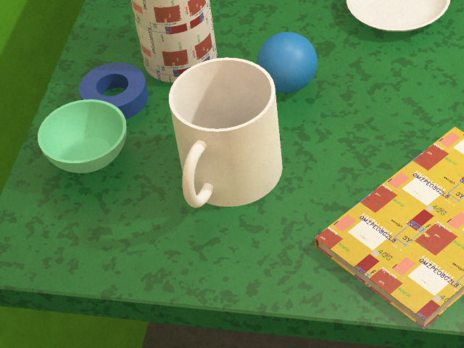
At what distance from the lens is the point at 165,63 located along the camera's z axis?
1088 millimetres

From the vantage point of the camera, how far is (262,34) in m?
1.15

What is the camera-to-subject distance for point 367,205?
0.96 m

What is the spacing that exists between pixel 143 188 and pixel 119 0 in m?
0.28

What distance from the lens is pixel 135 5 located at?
105.5 centimetres

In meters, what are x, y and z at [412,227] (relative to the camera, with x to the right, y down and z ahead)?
(0.152, 0.045, 0.944)

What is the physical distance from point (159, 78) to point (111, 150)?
5.01 inches

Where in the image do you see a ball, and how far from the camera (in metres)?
[288,61], 1.046 metres

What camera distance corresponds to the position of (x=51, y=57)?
1457mm

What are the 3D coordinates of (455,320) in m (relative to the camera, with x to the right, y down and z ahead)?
(0.177, 0.116, 0.892)

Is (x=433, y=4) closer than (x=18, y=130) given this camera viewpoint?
Yes

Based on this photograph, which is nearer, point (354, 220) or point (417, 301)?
point (417, 301)

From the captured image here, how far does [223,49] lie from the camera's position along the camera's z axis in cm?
114.1

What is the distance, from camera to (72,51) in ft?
3.81

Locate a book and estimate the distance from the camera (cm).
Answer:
(409, 234), 93.9 cm

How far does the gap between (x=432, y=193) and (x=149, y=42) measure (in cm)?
30.9

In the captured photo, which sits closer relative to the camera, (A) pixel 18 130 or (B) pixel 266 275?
(B) pixel 266 275

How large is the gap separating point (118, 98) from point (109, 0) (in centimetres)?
18.0

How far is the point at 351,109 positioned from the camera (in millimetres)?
1064
